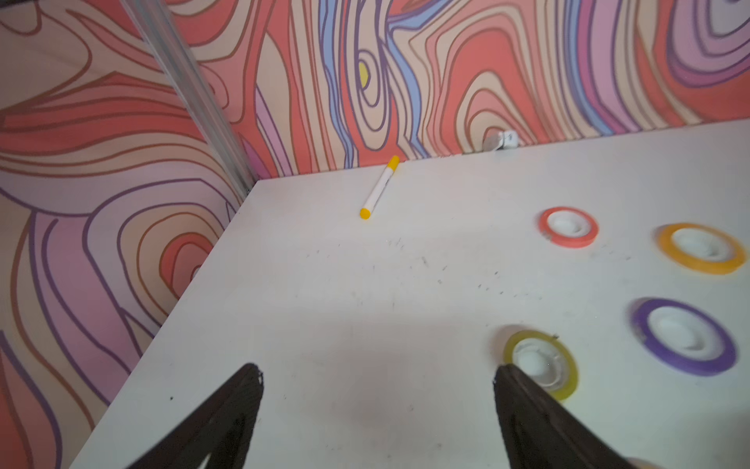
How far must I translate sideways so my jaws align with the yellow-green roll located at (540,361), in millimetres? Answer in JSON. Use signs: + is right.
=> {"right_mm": 131}
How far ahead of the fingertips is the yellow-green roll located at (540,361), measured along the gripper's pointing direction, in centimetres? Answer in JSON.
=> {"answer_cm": 8.0}
